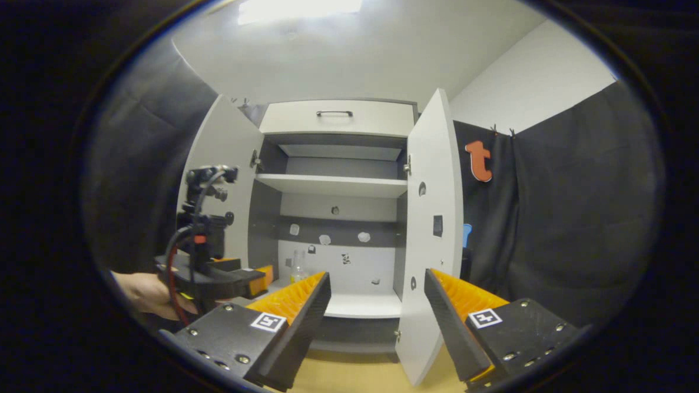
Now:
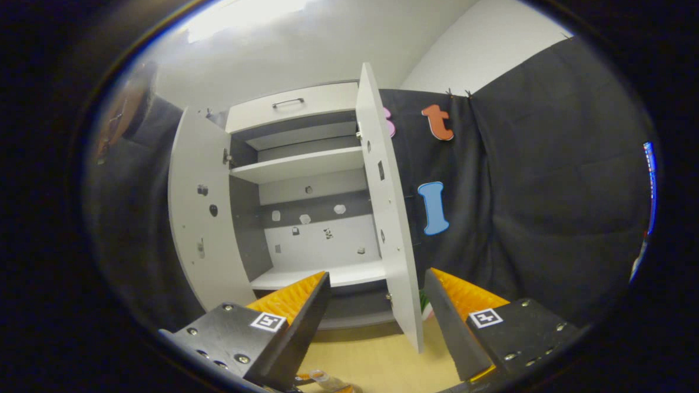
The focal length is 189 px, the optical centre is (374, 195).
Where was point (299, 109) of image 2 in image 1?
[345, 123]
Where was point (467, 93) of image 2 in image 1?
[511, 132]
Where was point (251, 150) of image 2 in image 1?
[282, 155]
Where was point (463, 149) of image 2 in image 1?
[498, 193]
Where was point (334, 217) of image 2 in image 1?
[356, 244]
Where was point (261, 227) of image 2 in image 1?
[276, 238]
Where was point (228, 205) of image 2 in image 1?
[246, 209]
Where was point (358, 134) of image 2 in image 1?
[407, 166]
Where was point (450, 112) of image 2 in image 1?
[492, 151]
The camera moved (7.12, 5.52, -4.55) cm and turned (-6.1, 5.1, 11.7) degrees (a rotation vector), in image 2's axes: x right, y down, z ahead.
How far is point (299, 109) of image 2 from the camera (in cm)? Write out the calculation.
Match in image 1: (345, 123)
Lens distortion: too large to triangulate
Estimated depth ≈ 54.5 cm
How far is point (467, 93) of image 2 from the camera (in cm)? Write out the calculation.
Match in image 1: (511, 132)
Lens distortion: too large to triangulate
Estimated depth ≈ 114.4 cm
